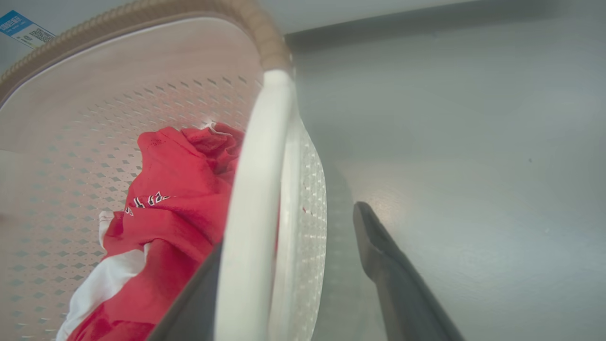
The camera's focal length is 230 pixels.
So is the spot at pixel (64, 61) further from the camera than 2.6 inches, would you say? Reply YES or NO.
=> YES
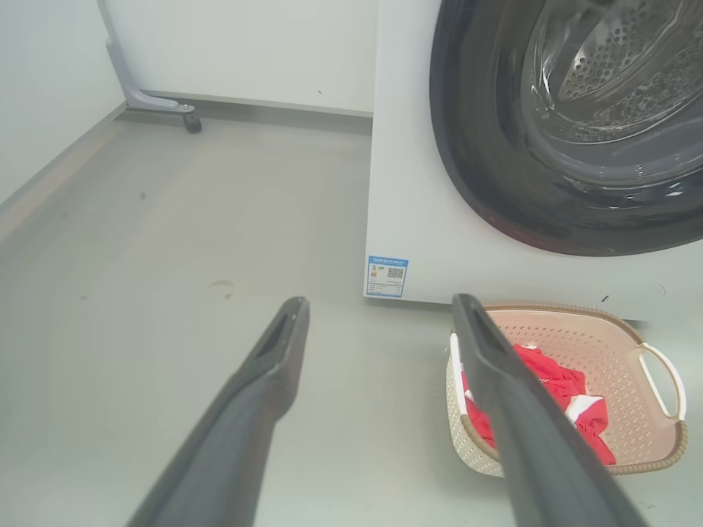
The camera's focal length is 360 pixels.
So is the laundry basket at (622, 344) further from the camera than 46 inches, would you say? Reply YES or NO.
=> NO
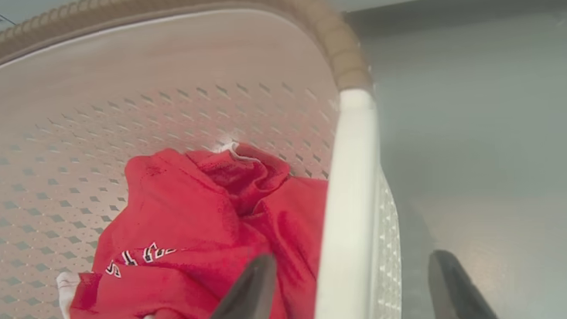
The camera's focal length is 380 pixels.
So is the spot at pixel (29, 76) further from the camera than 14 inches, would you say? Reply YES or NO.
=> NO
